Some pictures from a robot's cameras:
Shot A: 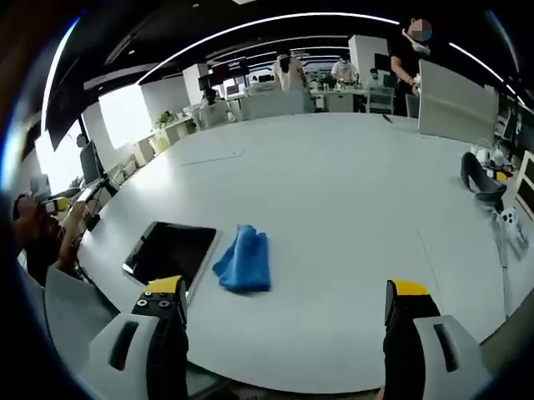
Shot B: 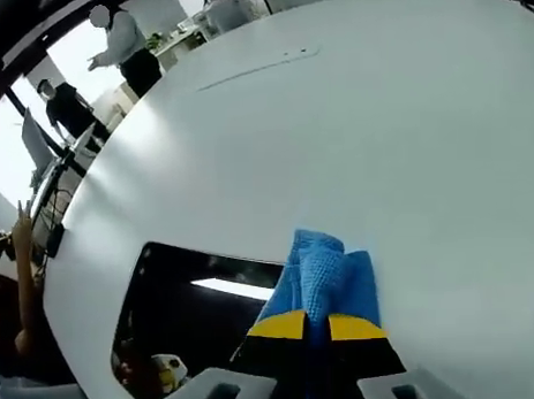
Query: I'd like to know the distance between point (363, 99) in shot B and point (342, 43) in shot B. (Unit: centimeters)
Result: 18.3
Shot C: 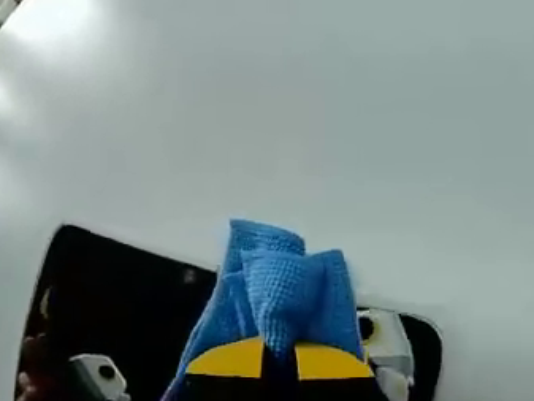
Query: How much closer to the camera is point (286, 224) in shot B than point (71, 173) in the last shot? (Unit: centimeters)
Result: 3.1
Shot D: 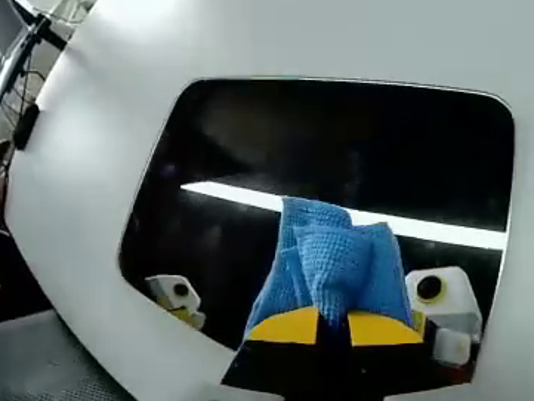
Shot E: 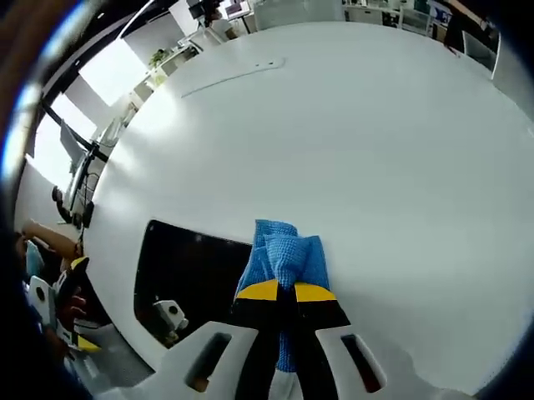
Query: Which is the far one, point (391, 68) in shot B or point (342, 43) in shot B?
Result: point (342, 43) in shot B
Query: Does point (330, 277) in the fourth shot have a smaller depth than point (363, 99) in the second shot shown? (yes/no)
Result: Yes
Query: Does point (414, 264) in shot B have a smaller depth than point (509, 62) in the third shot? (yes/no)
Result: Yes
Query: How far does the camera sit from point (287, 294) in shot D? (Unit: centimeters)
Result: 11.8
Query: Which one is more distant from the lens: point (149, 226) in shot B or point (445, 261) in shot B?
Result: point (149, 226) in shot B
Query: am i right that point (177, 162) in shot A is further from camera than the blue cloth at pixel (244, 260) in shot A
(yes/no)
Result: Yes
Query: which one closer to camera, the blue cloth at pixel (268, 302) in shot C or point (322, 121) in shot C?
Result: blue cloth at pixel (268, 302) in shot C
